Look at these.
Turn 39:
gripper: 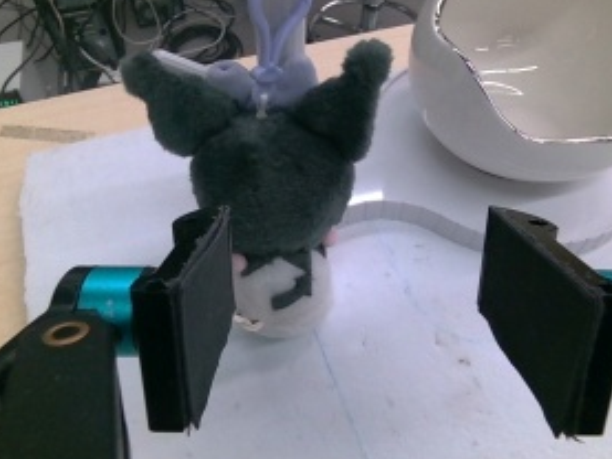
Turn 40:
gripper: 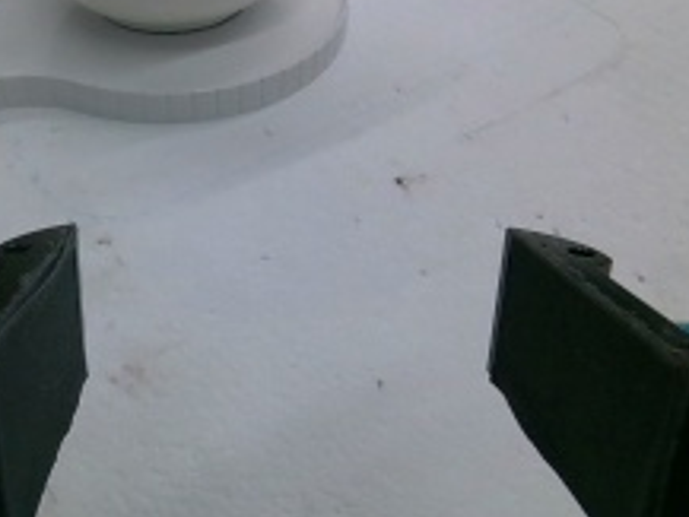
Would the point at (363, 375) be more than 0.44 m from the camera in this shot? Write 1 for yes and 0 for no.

0

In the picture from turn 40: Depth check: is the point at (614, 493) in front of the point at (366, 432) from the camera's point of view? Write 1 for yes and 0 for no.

1

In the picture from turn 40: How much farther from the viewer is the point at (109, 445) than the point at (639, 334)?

0.106 m

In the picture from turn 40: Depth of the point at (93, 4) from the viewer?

0.265 m

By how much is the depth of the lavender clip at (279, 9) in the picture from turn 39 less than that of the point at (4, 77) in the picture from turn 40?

0.101 m

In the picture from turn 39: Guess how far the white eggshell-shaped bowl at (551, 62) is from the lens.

0.284 m

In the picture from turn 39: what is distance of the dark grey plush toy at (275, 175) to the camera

0.169 m

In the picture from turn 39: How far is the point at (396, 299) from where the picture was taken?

0.243 m

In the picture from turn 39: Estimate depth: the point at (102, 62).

1.405 m

